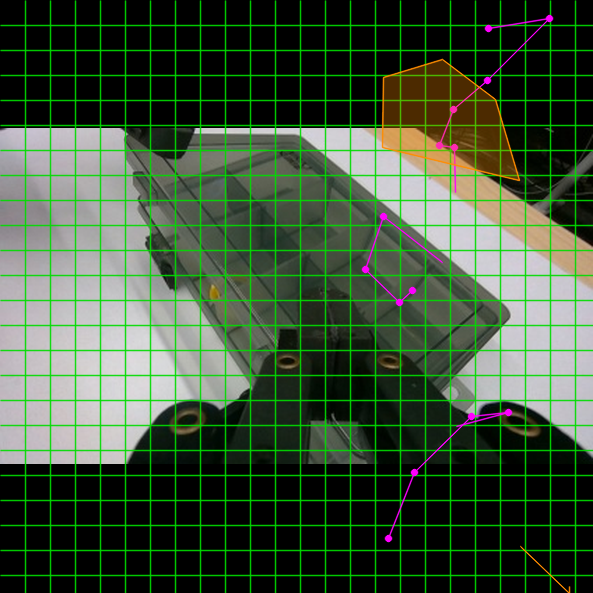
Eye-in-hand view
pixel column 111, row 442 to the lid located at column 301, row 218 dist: 19 cm
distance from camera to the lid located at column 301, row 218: 24 cm
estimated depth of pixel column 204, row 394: 17 cm
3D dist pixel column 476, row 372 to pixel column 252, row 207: 18 cm
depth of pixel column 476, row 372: 20 cm
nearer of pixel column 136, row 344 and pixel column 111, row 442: Pixel column 111, row 442
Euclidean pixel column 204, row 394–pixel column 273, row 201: 13 cm
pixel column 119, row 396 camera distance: 17 cm
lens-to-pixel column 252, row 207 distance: 21 cm
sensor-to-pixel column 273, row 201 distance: 21 cm
